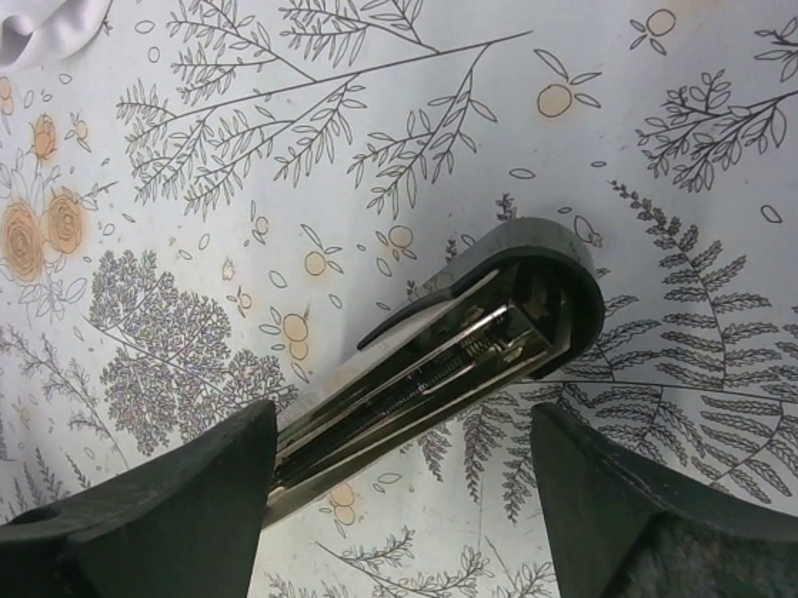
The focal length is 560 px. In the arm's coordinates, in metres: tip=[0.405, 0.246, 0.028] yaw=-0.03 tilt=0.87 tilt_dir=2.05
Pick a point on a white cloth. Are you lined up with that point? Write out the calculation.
White cloth: pixel (24, 33)
Going straight down, the gripper lands at: (403, 417)
Gap right in the image: about -0.161 m
Gap up in the image: about 0.128 m
Image right, in the arm's axes = (cos(yaw), sin(yaw)) = (cos(-0.03), sin(-0.03)) = (1.000, -0.030)
Image up, in the arm's axes = (-sin(yaw), cos(yaw)) = (0.030, 1.000)
Move = gap right * image right + gap up * image up = -0.161 * (1.000, -0.030) + 0.128 * (0.030, 1.000) = (-0.157, 0.133) m
Goal = tip + move = (0.405, 0.246) + (-0.157, 0.133) = (0.248, 0.379) m
Distance to move = sqrt((-0.157)^2 + 0.133^2) = 0.206 m
Lined up (within 0.02 m)? 0.206 >= 0.02, so no
